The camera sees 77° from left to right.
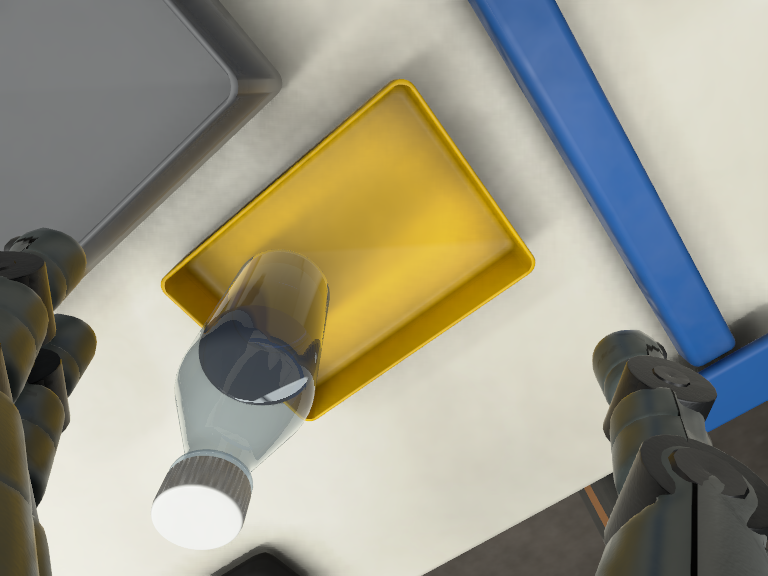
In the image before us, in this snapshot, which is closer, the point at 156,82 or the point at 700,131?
the point at 156,82

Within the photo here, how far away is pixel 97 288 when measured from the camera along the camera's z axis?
38.8cm

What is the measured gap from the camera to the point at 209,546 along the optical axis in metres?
0.196

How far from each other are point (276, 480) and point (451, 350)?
0.221m

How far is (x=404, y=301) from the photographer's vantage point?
15.72 inches

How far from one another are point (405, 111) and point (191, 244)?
0.631 feet

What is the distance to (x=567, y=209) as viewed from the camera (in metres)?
0.376

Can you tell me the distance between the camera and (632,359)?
113 millimetres

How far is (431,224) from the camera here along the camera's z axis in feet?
1.225

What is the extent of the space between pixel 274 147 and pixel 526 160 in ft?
0.612

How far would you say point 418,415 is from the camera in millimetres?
451

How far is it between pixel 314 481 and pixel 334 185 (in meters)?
0.297

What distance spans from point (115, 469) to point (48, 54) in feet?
1.189

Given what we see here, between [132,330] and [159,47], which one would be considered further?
[132,330]

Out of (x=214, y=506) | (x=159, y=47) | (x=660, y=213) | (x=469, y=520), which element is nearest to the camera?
(x=214, y=506)

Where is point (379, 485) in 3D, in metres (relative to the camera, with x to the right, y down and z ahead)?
(-0.005, 0.199, 0.484)

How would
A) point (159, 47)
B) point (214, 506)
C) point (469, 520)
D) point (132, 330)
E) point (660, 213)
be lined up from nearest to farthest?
1. point (214, 506)
2. point (159, 47)
3. point (660, 213)
4. point (132, 330)
5. point (469, 520)

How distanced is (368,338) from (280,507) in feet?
0.716

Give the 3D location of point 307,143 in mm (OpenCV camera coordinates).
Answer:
(-56, -105, 349)

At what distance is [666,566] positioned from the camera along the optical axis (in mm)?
61

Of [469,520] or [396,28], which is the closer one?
[396,28]

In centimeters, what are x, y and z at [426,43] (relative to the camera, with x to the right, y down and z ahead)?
(2.9, -16.6, 32.5)

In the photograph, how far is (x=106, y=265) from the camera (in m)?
0.380
